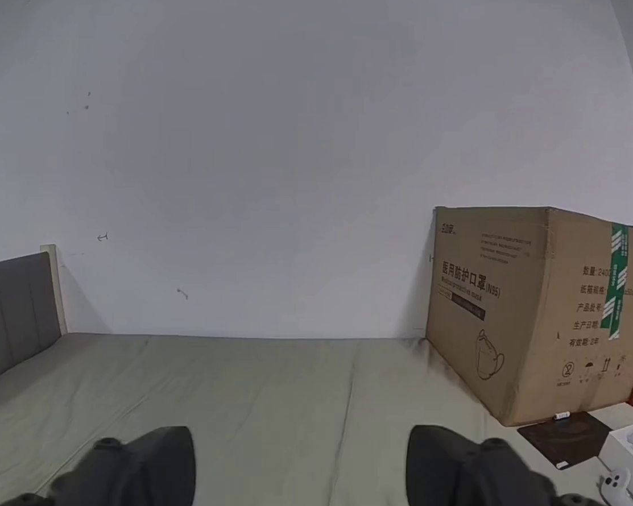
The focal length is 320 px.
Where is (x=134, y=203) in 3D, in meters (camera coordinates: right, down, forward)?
(-0.663, -0.198, 1.062)

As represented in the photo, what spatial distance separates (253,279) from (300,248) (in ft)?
0.649

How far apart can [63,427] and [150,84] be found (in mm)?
1150

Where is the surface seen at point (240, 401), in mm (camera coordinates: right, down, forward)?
(-179, 348, 690)

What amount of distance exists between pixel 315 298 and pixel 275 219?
31.4 centimetres

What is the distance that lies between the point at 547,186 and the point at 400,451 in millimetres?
1213

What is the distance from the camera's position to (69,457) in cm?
40.5

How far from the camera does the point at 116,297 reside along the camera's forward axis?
3.575 feet

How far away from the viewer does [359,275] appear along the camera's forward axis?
1.143 meters

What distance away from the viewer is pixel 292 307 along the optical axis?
1.139 m

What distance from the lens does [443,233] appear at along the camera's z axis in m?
1.066

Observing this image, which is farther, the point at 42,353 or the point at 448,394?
the point at 42,353

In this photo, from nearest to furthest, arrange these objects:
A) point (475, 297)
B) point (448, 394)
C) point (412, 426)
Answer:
1. point (412, 426)
2. point (448, 394)
3. point (475, 297)

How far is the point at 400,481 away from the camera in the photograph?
0.446 m

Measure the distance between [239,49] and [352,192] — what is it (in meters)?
0.674

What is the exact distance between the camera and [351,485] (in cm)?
43.8

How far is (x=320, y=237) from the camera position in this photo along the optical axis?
1.120 meters

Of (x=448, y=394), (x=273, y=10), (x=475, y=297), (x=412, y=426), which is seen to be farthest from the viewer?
(x=273, y=10)

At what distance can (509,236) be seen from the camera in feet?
2.212

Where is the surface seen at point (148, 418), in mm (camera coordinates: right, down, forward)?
(-374, 358, 585)

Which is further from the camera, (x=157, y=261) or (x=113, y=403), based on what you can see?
(x=157, y=261)

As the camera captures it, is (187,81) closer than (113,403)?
No

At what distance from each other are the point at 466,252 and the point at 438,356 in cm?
35.8
